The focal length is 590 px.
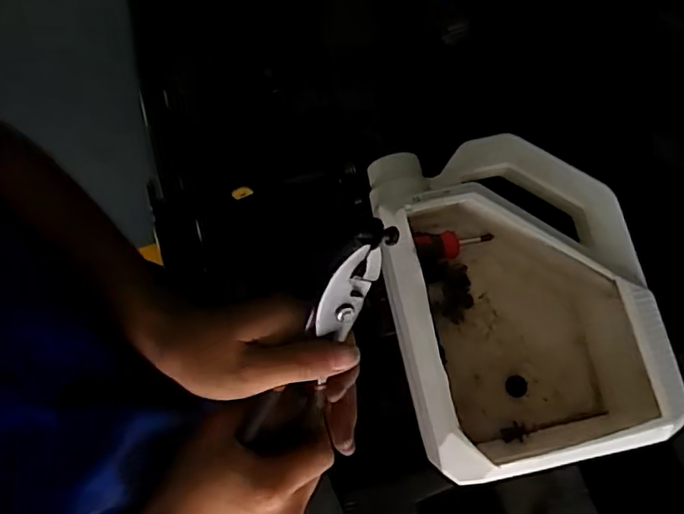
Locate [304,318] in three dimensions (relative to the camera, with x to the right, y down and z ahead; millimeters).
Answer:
(-22, 36, 344)

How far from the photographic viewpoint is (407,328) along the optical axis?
0.46m

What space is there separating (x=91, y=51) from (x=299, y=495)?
654 mm

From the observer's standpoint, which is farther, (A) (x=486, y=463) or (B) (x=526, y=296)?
(B) (x=526, y=296)

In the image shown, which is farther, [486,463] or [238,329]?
[486,463]

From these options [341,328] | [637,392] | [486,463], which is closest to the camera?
[341,328]

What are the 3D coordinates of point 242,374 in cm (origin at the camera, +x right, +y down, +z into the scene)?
(-5.6, 6.6, 33.3)

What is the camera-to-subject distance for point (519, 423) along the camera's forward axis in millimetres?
544

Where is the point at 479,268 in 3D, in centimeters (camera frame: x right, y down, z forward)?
(13.3, 1.1, 57.4)

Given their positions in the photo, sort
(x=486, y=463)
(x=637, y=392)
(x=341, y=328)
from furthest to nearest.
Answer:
1. (x=637, y=392)
2. (x=486, y=463)
3. (x=341, y=328)

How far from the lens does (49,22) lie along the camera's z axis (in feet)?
2.44

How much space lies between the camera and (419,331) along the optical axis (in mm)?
462

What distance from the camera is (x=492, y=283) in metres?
0.57

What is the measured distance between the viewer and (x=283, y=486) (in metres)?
0.36

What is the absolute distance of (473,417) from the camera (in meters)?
0.54

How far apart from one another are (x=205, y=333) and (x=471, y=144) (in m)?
0.30

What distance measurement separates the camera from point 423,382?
0.46 meters

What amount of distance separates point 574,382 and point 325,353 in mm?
319

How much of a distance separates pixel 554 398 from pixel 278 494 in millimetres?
306

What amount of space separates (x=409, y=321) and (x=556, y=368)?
0.605ft

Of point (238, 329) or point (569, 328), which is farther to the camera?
point (569, 328)

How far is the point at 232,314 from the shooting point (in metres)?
0.35

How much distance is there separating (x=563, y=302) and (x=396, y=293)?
195mm
